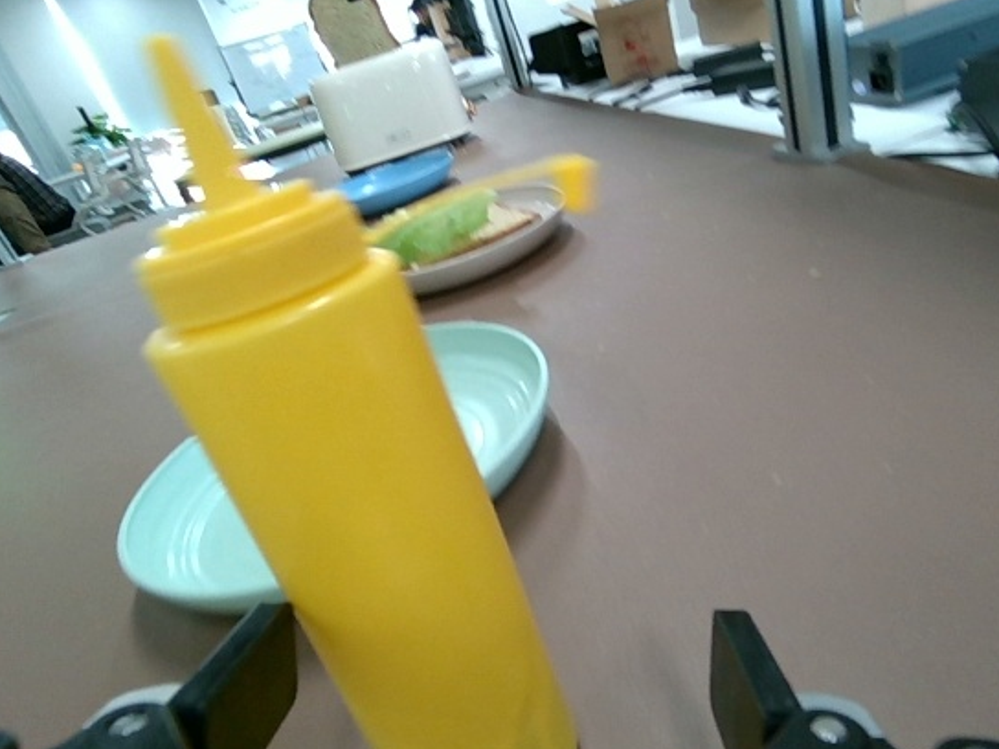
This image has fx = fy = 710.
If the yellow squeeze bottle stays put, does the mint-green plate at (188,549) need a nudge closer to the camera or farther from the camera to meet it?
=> closer
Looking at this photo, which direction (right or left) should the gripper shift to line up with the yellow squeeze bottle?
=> left
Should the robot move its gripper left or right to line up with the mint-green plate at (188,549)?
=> left
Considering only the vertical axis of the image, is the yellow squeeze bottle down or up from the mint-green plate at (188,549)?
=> up
